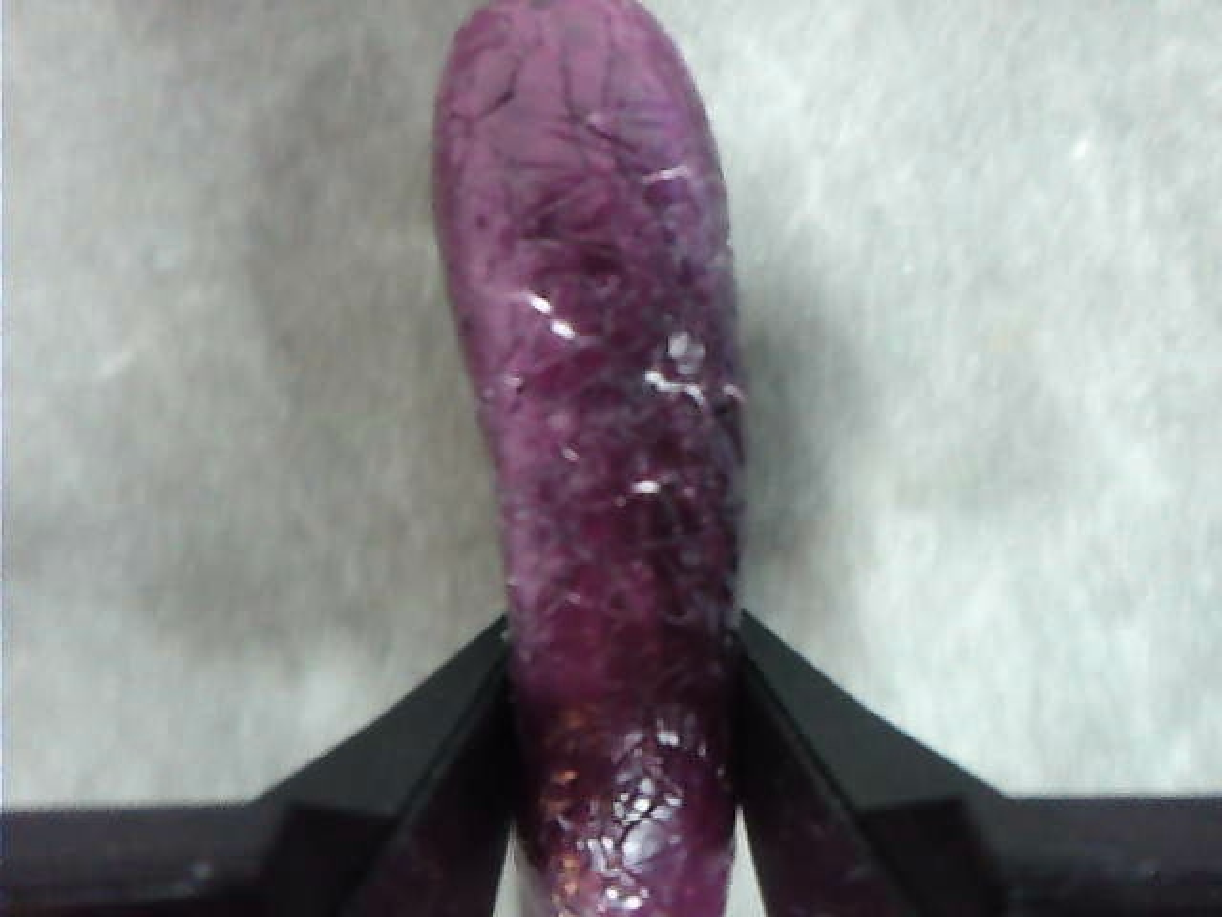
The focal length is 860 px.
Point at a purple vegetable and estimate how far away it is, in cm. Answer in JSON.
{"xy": [583, 228], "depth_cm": 9.3}
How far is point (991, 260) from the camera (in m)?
0.15
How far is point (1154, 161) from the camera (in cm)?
14.9
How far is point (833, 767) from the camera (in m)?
0.08
